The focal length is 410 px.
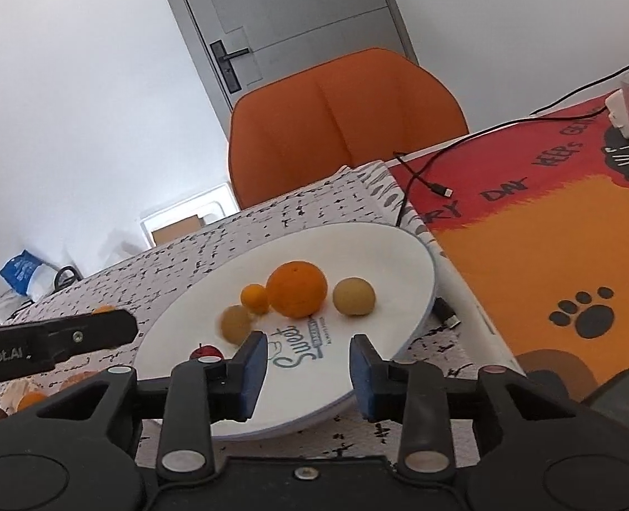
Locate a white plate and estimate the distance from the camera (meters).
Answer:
[383,265], 0.281 meters

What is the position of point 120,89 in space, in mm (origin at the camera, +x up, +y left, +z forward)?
(718, 842, 1563)

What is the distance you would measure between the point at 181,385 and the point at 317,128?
780 mm

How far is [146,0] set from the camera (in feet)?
4.62

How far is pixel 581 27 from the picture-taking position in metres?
0.58

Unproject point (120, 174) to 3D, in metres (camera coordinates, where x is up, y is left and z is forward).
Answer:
(0.366, 0.880, 1.719)

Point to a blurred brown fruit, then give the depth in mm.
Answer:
[235, 322], 289 mm

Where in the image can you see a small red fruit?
(205, 352)

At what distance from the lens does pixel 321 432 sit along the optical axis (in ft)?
0.66

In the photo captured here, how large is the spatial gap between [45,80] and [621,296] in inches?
82.41

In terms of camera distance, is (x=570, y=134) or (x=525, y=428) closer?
(x=525, y=428)

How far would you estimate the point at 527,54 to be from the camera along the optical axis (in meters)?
0.82

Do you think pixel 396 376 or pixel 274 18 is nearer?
pixel 396 376

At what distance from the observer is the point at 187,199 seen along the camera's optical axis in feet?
5.85

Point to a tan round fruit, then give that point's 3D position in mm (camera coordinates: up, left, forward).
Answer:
[353,296], at (-26, -24, 261)

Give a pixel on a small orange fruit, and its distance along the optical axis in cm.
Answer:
(255,297), 30.9 cm

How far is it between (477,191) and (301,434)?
294 mm

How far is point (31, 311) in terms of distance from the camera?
0.59 meters

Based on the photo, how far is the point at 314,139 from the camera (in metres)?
0.81

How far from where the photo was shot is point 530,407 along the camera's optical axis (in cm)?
7.6

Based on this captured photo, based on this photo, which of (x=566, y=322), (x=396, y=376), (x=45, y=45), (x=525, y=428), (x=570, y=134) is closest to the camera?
(x=525, y=428)

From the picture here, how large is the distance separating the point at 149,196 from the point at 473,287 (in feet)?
5.76
